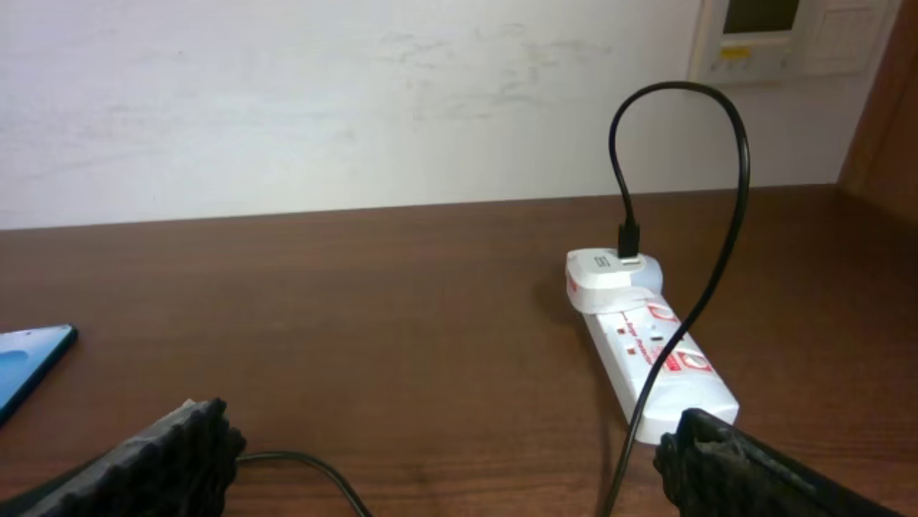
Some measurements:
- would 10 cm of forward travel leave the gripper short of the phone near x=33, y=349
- Yes.
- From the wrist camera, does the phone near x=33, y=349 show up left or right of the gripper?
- Left.
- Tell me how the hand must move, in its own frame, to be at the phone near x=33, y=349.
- Left 34.6 cm, then down 15.5 cm, then forward 23.7 cm.
